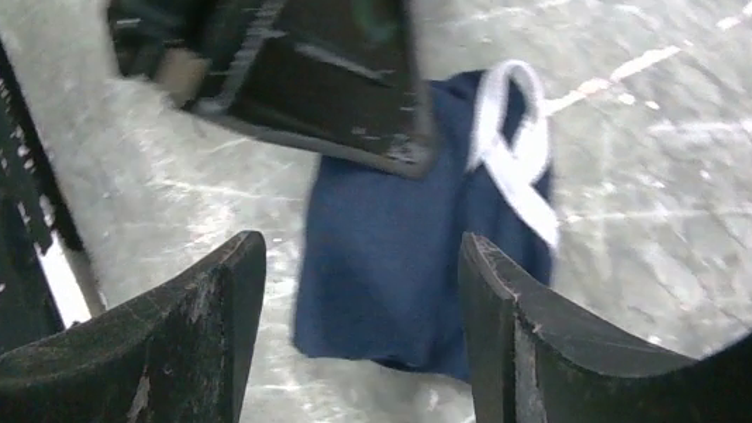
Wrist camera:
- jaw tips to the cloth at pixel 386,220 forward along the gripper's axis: 1.0 in
